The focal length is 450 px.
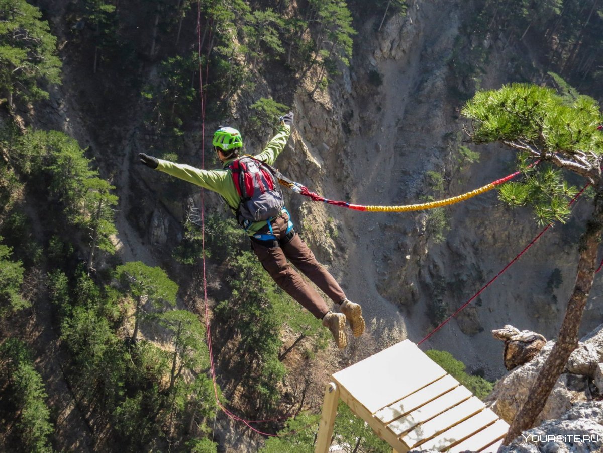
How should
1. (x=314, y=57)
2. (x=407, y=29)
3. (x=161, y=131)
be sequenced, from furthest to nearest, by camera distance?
(x=407, y=29) → (x=314, y=57) → (x=161, y=131)

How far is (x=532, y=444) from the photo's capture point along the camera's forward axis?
12.0ft

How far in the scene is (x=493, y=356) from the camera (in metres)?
29.9

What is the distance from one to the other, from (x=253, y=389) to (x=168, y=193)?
411 inches

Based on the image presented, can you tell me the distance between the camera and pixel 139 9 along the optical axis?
2455 cm

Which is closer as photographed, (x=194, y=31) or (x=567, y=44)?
(x=194, y=31)

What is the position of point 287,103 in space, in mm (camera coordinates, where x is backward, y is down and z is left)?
(-25250, -6967, 784)

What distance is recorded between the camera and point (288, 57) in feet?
85.9

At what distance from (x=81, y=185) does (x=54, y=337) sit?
6.12 m

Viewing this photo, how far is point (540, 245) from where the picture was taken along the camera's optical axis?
33219 millimetres

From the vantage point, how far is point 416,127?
30.8m

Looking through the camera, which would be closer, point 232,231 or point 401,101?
point 232,231

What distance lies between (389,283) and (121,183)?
658 inches

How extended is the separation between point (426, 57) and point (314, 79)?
10814 millimetres

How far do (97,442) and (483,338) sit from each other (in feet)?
79.2

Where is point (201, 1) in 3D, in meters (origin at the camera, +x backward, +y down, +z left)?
(-22.00, -11.08, 4.95)

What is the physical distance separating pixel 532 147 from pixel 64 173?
17531 millimetres

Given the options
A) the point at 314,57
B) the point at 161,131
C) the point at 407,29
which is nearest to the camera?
the point at 161,131

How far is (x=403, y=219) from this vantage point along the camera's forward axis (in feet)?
94.6

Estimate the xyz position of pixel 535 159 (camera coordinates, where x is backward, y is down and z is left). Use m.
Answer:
(-5.72, -0.86, -3.01)

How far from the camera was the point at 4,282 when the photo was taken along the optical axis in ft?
51.8

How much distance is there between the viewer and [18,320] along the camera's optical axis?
17.3 meters
